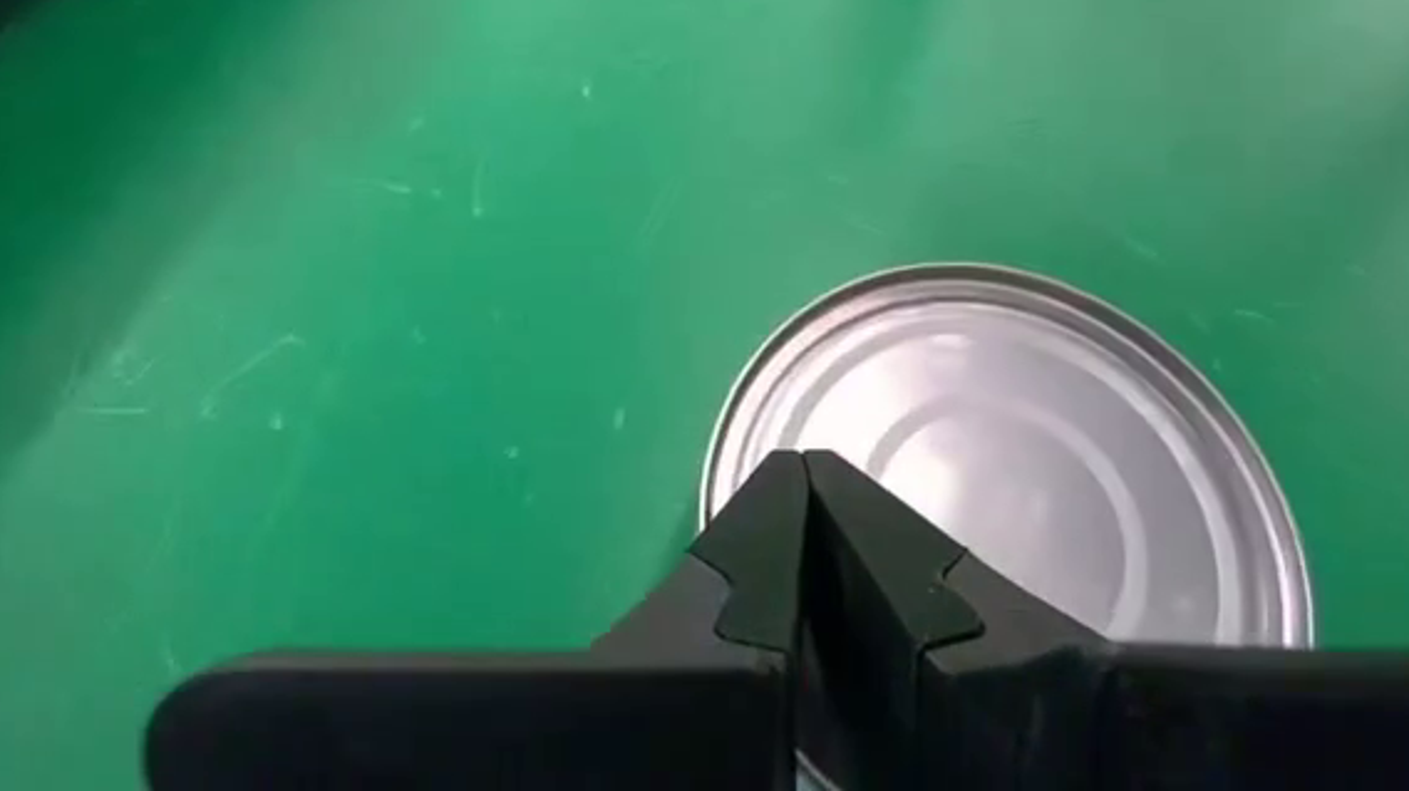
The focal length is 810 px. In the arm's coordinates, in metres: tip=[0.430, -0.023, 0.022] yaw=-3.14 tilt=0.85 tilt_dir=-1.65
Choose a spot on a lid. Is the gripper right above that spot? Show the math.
Lid: at (968, 378)
Where the gripper would land: (782, 543)
Gap right in the image ≈ 0.029 m
Gap up in the image ≈ 0.022 m
Image right, in the arm's axes = (cos(yaw), sin(yaw)) = (cos(-3.14), sin(-3.14)) = (-1.000, -0.002)
Image up, in the arm's axes = (-sin(yaw), cos(yaw)) = (0.002, -1.000)
Move = gap right · image right + gap up · image up = 0.029 · (-1.000, -0.002) + 0.022 · (0.002, -1.000) = (-0.029, -0.022) m
Goal = tip + move = (0.430, -0.023) + (-0.029, -0.022) = (0.401, -0.045) m
Length of the move = √((-0.029)² + (-0.022)²) = 0.036 m
Lined up (within 0.02 m)? 0.036 ≥ 0.02, so no
